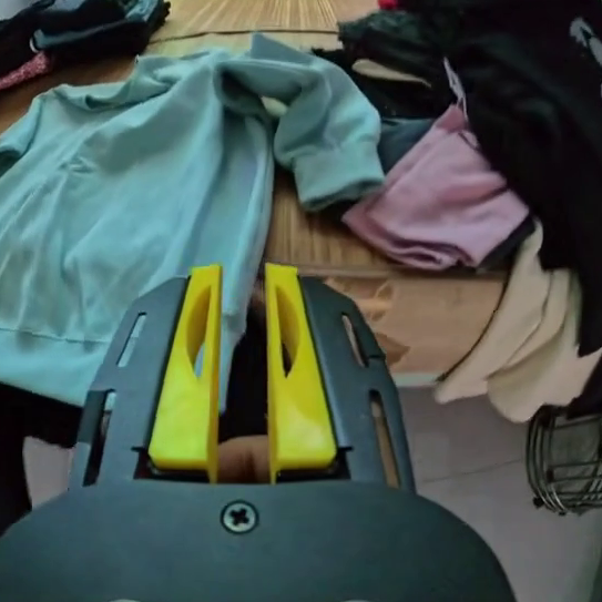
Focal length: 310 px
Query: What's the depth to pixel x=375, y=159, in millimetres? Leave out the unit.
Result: 277
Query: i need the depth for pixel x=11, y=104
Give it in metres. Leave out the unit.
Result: 0.435
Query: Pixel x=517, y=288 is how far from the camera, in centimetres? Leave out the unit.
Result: 26.9
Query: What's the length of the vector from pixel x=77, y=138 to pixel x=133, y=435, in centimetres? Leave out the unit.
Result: 49.2
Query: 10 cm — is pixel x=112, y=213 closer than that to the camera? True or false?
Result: false
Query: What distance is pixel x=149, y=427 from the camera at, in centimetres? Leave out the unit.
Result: 6.2
